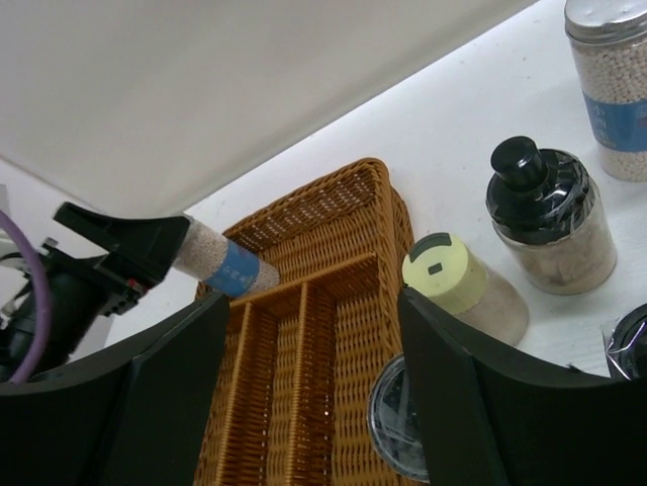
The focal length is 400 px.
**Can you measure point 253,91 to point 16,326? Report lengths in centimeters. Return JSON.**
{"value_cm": 46.0}

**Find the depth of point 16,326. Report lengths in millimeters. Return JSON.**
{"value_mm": 303}

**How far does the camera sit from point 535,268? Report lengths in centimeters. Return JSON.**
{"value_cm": 27.9}

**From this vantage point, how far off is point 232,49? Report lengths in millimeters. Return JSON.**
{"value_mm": 563}

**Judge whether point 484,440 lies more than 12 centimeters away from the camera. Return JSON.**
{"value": false}

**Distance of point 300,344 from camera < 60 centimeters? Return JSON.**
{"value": true}

